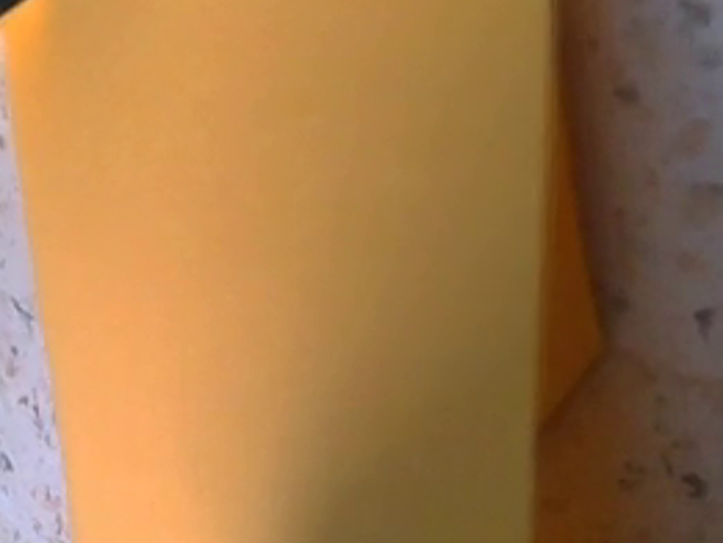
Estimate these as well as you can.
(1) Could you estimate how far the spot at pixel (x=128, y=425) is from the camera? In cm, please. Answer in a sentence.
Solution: In camera coordinates, the spot at pixel (x=128, y=425) has a depth of 14.1 cm.
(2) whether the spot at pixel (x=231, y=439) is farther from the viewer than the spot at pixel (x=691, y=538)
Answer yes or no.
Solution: yes
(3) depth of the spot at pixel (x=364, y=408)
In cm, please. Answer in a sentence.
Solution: The scene depth at the spot at pixel (x=364, y=408) is 10.1 cm.
